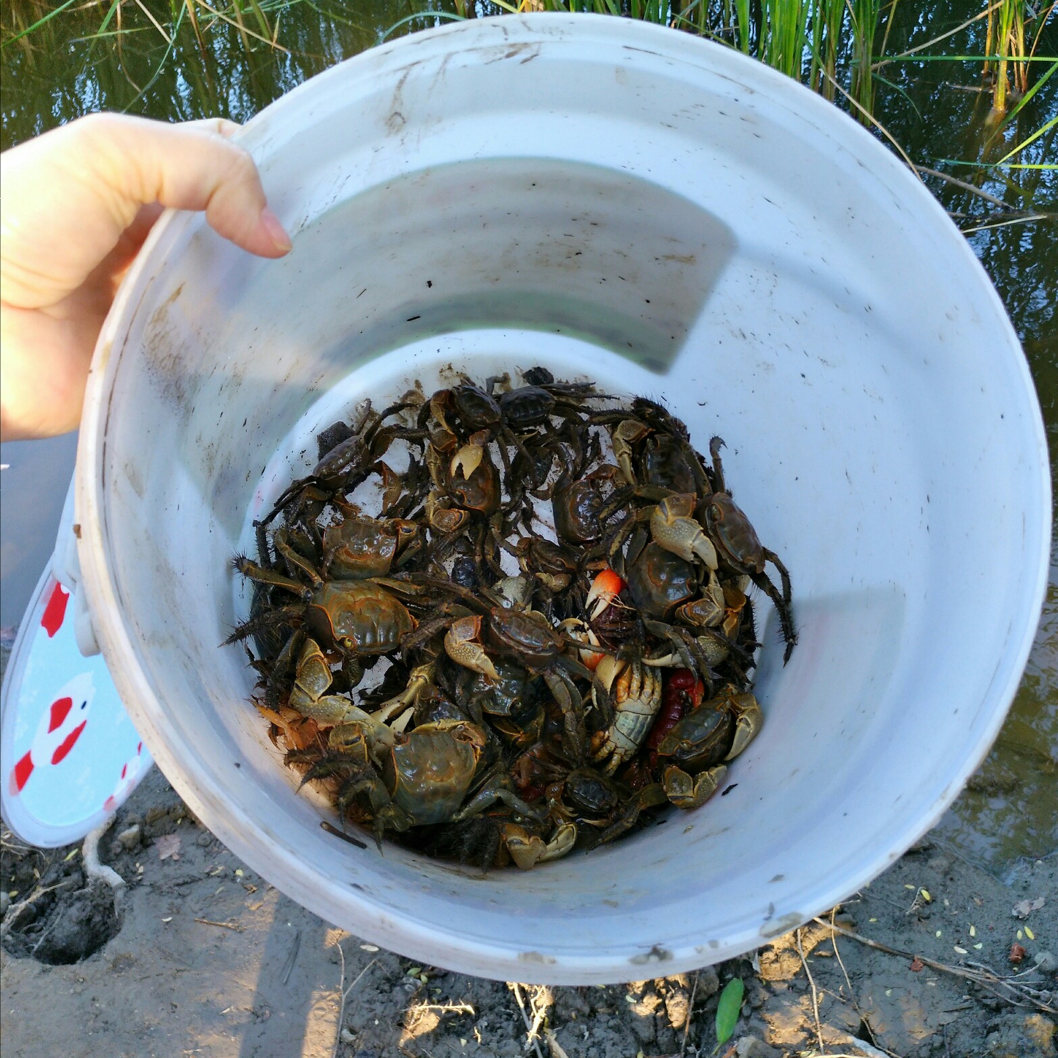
**Now determine: the crab at pixel (706, 746) or the bucket rim at pixel (207, 784), which is farther from the camera?**
the crab

**how wide is the bucket rim at pixel (207, 784), more than 200 mm? True or false?**
true

